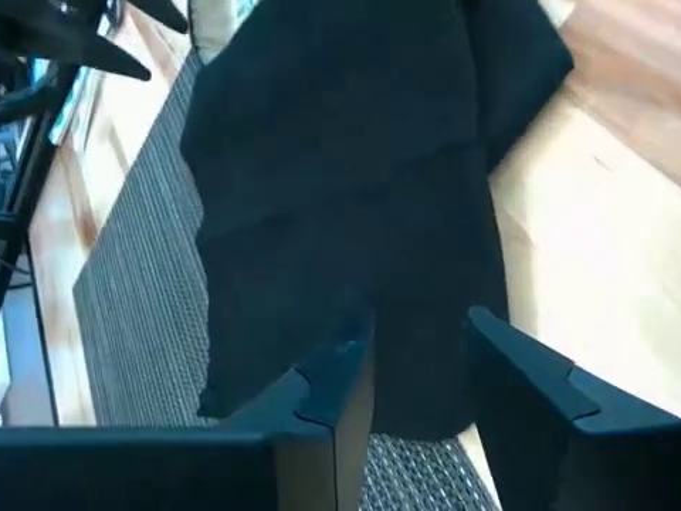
Wrist camera up/down from the gripper's centerline toward the dark cloth located at (344, 121) ... Up
the dark cloth located at (344, 121) left-right offset from the jaws ... 3.3 centimetres to the left
the dark cloth located at (344, 121) depth along approach from fingertips ... 15.5 centimetres
